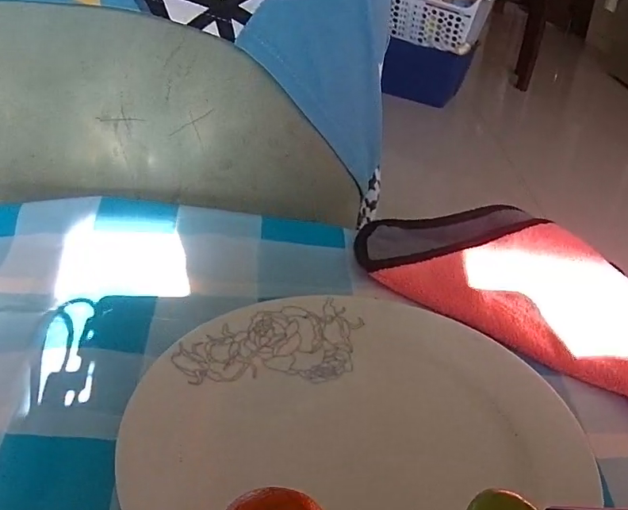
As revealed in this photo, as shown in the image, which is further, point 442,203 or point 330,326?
point 442,203

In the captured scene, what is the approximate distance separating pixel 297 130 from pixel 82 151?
147 millimetres

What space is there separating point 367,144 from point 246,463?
248 mm

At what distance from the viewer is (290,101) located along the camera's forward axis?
37.0 cm

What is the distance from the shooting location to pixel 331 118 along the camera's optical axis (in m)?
0.379

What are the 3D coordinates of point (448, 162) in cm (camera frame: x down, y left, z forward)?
(-23.6, -33.0, 143.8)

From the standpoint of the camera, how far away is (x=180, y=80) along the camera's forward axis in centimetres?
36.2

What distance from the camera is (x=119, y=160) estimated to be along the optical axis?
389mm

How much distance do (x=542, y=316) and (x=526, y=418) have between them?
9.2 centimetres

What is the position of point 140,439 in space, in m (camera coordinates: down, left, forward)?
(0.072, 0.069, 0.220)

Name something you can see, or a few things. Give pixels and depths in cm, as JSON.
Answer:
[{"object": "chair", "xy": [135, 111], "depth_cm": 37.2}, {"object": "plate", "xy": [358, 412], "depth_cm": 25.9}, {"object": "blue-and-white checked cloth", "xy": [24, 476], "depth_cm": 20.9}, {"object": "red towel", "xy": [556, 293], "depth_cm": 34.1}]

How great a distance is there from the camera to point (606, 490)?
9.47 inches

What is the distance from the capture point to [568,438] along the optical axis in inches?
9.65

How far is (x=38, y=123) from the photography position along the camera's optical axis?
0.369 m

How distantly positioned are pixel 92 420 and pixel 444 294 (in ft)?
0.678

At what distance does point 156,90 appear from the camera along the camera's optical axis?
365 mm

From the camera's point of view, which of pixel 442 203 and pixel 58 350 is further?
pixel 442 203

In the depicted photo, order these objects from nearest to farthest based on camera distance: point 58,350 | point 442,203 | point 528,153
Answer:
1. point 58,350
2. point 442,203
3. point 528,153
